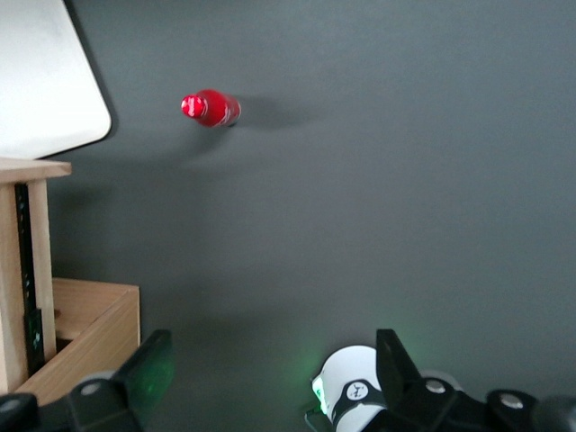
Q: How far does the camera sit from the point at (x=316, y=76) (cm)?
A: 57.8
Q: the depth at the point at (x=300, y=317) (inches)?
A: 27.2
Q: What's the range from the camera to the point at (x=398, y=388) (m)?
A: 0.108
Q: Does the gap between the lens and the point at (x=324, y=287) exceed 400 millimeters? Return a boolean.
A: true
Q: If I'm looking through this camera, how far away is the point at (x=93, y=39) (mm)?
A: 567
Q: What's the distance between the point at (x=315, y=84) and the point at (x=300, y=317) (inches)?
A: 17.2
